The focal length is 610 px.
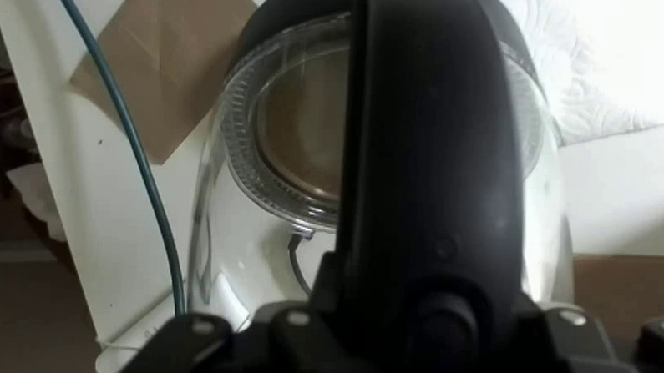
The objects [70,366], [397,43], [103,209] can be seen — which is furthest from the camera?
[70,366]

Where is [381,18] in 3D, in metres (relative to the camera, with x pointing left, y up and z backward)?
(-0.011, 0.038, -0.144)

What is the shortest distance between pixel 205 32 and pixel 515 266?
40.7cm

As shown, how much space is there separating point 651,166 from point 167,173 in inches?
15.13

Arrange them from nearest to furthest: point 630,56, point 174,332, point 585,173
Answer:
point 174,332 < point 630,56 < point 585,173

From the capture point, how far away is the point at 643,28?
42.5cm

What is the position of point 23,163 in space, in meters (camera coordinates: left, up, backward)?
(0.497, 0.037, -0.961)

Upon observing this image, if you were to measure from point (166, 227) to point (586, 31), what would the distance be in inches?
14.02

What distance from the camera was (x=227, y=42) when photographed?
48.7 cm

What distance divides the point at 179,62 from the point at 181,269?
0.20 meters

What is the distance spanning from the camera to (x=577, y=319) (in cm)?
12.9

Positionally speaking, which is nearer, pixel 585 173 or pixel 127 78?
pixel 585 173

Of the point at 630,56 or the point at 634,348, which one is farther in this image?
the point at 630,56

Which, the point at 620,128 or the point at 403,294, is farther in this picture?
the point at 620,128

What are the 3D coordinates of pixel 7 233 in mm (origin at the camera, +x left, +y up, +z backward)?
(873, -125, -1591)

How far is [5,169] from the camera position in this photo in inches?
38.36

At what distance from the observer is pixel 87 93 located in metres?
0.53

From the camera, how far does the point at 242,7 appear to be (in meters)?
0.48

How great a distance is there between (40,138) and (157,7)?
17.8 cm

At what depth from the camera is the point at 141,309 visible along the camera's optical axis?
23.88 inches

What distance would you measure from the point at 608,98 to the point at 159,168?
1.184 ft

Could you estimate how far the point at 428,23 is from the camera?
143 mm

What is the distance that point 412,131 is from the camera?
0.436 feet
